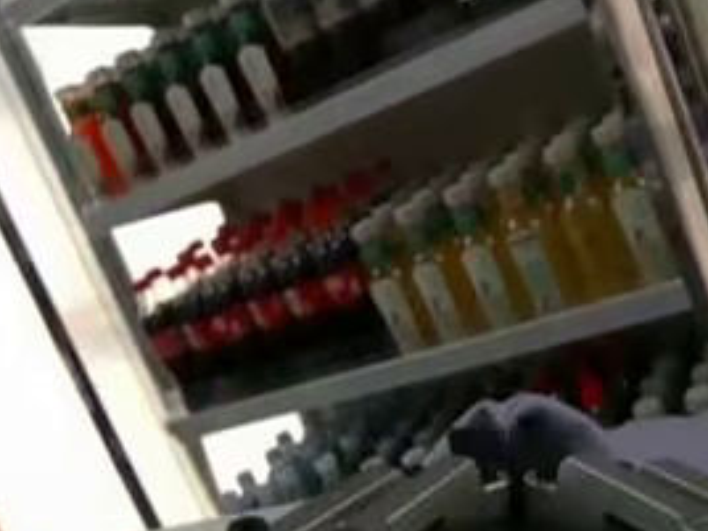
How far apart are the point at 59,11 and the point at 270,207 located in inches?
18.74

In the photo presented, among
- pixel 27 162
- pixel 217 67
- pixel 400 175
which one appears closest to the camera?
pixel 217 67

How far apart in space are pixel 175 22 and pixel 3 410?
5.042ft

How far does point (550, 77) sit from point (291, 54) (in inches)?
15.57

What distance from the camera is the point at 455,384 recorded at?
1.43 m

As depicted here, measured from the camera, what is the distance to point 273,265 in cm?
129.4

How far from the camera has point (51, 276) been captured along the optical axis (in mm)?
2509

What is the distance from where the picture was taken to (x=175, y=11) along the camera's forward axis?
5.587ft

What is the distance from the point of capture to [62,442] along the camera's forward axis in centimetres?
268.5

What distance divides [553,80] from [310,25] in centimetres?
38.4

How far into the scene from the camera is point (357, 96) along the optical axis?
1.12 meters

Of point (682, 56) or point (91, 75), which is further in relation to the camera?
point (91, 75)

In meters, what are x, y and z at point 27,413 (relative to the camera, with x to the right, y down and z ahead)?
(-0.934, 0.429, 2.720)

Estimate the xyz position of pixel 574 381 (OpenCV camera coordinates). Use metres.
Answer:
(0.300, 0.157, 1.162)

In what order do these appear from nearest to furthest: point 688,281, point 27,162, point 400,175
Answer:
point 688,281 → point 400,175 → point 27,162

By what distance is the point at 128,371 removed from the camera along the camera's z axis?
8.167 feet

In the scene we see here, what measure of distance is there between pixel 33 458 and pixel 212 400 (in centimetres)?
156.5

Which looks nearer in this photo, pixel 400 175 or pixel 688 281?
pixel 688 281

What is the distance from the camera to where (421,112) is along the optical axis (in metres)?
1.43

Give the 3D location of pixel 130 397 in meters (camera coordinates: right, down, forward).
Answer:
(-0.592, 0.356, 2.495)

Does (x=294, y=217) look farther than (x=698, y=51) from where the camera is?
Yes

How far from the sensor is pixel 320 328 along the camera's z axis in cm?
129.5

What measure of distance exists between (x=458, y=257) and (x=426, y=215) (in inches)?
2.79
